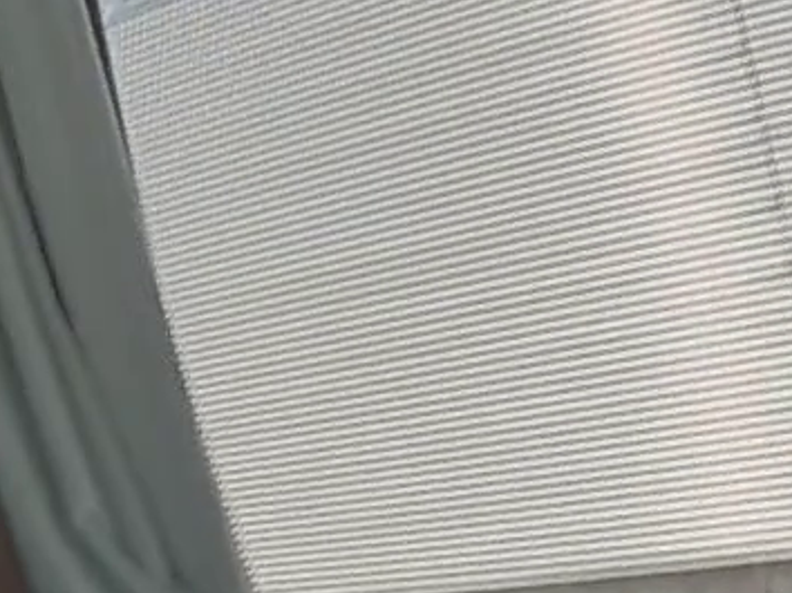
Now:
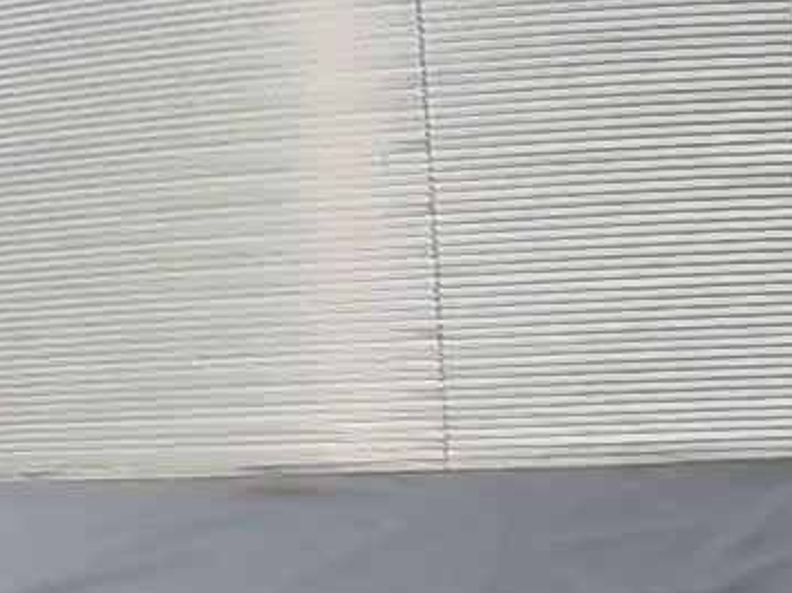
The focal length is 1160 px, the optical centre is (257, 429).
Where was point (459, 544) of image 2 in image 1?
out of view
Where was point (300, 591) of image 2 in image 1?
out of view
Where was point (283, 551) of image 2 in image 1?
out of view
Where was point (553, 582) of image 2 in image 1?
out of view
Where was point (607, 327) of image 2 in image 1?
out of view
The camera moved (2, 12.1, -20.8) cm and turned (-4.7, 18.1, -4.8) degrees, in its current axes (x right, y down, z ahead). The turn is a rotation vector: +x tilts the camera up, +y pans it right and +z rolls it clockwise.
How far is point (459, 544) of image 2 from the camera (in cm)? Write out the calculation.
Match in image 1: out of view, so can't triangulate
Depth by eye ≈ 114.4 cm
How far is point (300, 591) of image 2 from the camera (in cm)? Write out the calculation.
Match in image 1: out of view, so can't triangulate
Depth by eye ≈ 106.1 cm
